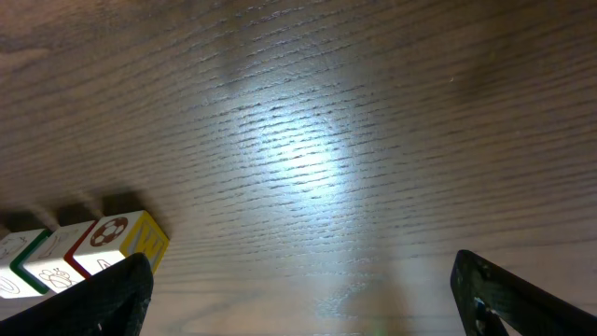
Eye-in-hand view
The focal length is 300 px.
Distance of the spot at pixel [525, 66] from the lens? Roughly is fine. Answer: ~11 cm.
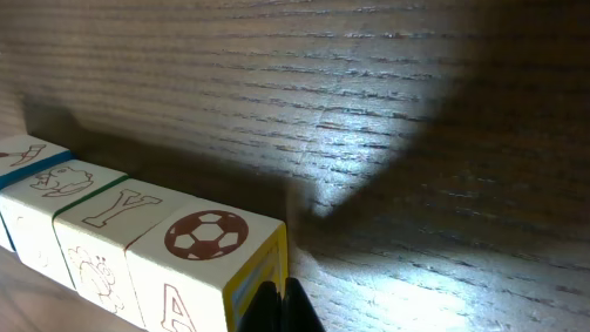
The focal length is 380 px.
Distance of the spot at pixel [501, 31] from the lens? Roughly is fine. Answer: ~6 cm.
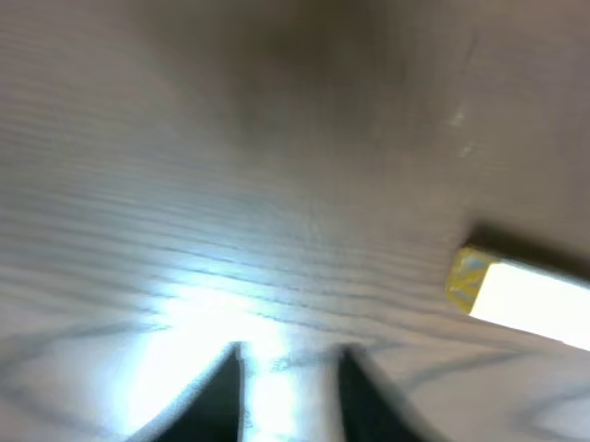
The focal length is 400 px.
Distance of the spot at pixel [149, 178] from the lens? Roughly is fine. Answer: ~19 cm.
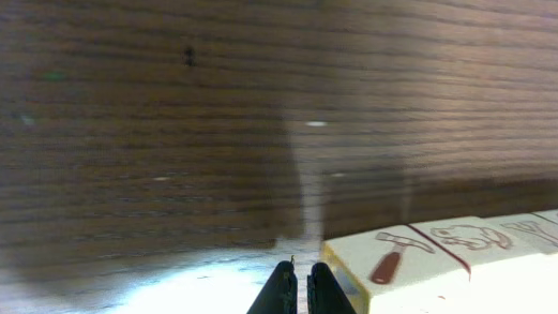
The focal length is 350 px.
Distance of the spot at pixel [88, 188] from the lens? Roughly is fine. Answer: ~9 cm.
